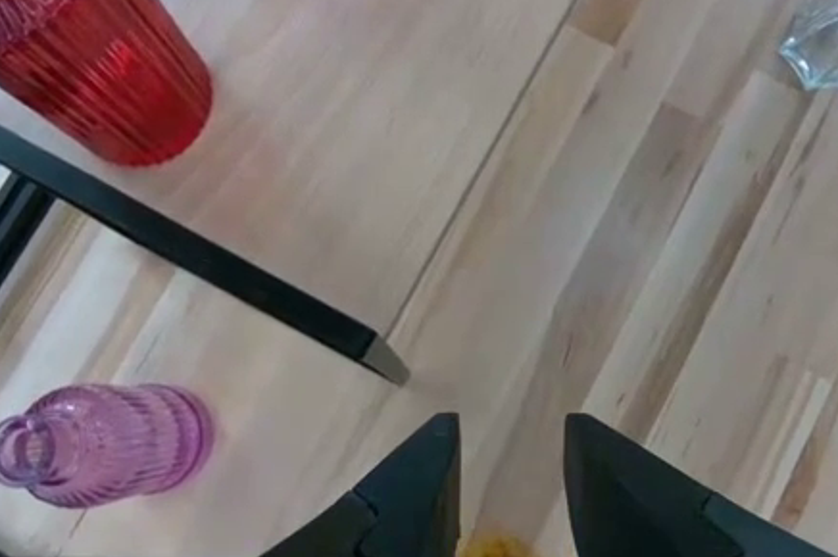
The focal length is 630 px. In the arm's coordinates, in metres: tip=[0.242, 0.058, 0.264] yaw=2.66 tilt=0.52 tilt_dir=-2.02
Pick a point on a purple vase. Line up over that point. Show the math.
Purple vase: pixel (98, 444)
Spot straight below the gripper: (489, 442)
Gap right in the picture ~ -0.183 m
Gap up in the picture ~ -0.001 m
Picture right, in the arm's axes = (cos(yaw), sin(yaw)) = (cos(2.66), sin(2.66)) = (-0.886, 0.463)
Picture up, in the arm's axes = (-sin(yaw), cos(yaw)) = (-0.463, -0.886)
Move = gap right * picture right + gap up * picture up = -0.183 * (-0.886, 0.463) + (-0.001) * (-0.463, -0.886) = (0.163, -0.084) m
New position = tip + move = (0.242, 0.058) + (0.163, -0.084) = (0.405, -0.026) m
Distance to move = sqrt(0.163**2 + (-0.084)**2) = 0.183 m
Lined up to begin with (within 0.02 m)? 0.183 >= 0.02, so no
